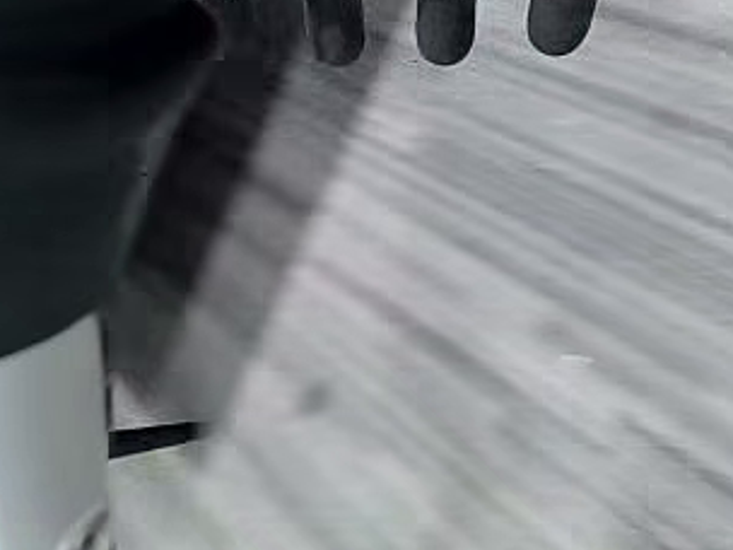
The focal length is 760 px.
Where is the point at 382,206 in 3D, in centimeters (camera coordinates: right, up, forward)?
(1.6, 7.8, 84.0)

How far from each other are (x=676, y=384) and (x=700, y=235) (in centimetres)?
12.5

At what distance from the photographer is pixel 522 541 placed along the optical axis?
707 mm

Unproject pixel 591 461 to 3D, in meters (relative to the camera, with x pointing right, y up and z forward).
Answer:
(0.194, -0.159, 0.671)

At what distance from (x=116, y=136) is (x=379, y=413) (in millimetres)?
771

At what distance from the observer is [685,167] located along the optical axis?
0.638 metres

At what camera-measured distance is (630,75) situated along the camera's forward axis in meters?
0.673

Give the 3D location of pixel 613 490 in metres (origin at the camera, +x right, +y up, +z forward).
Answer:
(0.208, -0.180, 0.658)

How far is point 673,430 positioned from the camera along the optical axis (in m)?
0.631

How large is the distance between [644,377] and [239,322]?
0.507m

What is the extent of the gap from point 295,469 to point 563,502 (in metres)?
0.322

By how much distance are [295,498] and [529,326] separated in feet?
1.138

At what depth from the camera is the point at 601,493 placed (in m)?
0.664

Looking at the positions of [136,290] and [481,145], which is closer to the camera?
[481,145]

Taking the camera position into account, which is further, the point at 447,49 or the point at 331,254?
the point at 331,254

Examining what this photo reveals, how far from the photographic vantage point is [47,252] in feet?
0.203

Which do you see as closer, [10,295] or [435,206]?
[10,295]

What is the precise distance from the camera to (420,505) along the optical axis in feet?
2.544

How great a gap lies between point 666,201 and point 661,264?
0.178 feet

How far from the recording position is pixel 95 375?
74 millimetres

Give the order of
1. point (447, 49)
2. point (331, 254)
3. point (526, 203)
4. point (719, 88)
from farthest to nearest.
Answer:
point (331, 254) → point (526, 203) → point (719, 88) → point (447, 49)

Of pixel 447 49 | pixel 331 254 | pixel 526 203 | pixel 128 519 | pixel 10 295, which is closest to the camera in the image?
pixel 10 295

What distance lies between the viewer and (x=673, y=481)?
0.629 meters
